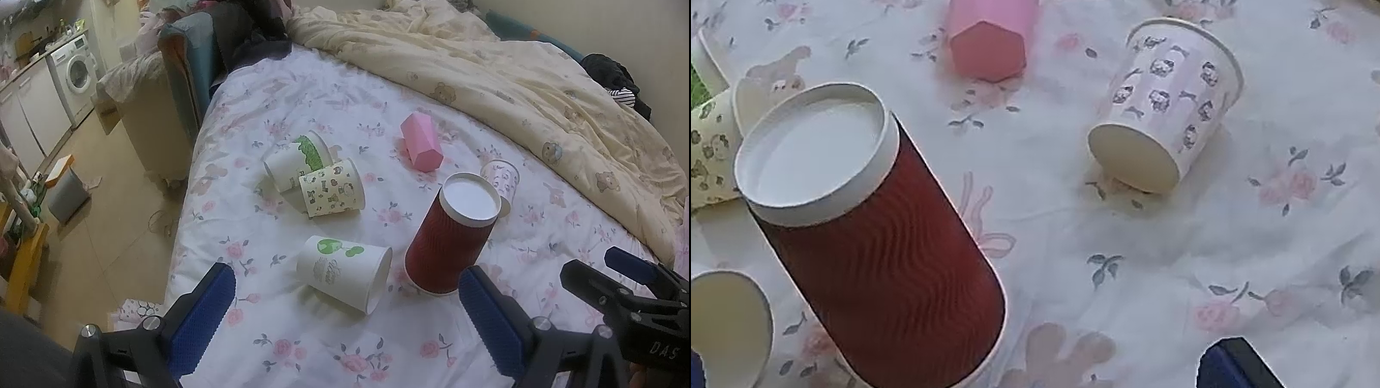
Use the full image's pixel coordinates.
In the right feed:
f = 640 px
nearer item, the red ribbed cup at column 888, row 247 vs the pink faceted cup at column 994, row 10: the red ribbed cup
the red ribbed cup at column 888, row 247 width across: 7 cm
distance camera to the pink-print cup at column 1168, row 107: 30 cm
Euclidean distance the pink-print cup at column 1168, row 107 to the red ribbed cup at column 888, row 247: 16 cm
